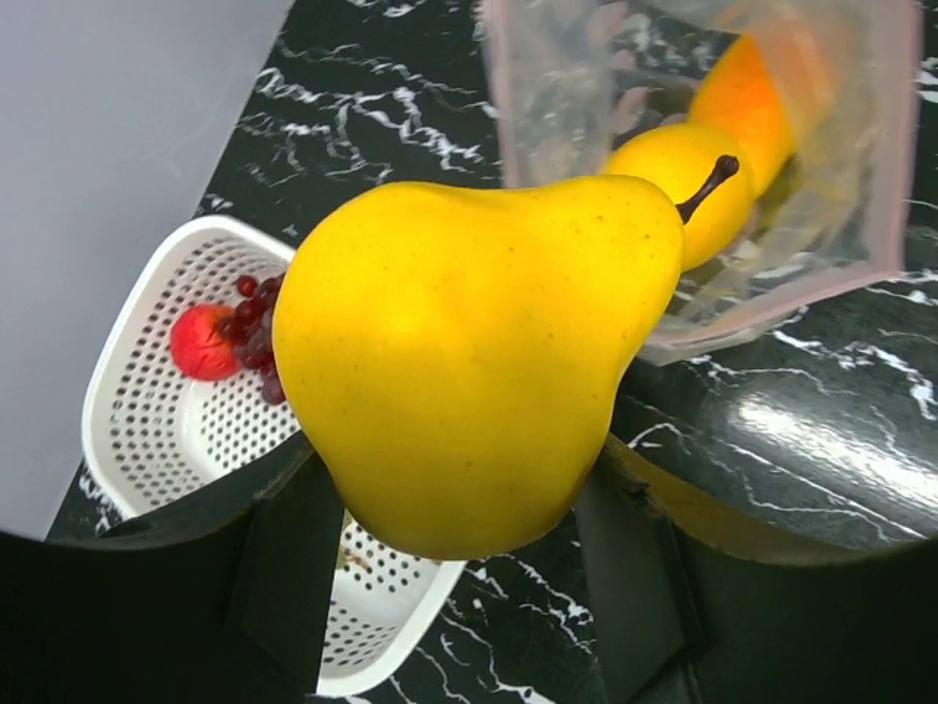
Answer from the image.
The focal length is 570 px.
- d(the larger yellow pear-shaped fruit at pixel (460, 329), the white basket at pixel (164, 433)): 20.2 in
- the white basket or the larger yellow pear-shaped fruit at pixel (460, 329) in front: the larger yellow pear-shaped fruit
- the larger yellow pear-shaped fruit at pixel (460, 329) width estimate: 2.6 in
